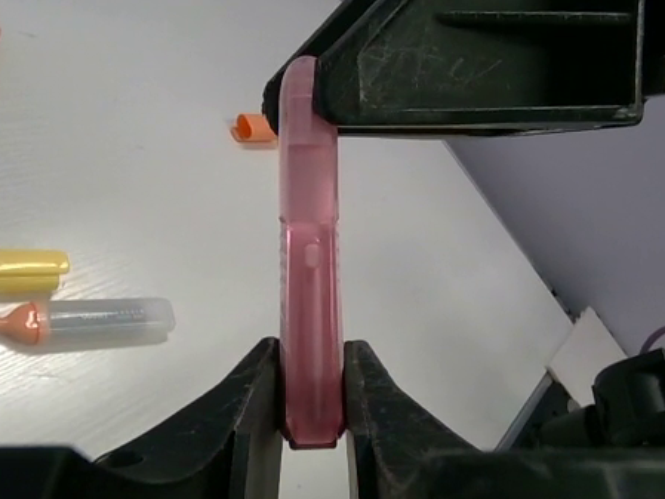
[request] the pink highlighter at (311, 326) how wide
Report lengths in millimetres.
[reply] 12 mm.
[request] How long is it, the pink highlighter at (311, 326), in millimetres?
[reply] 83 mm.
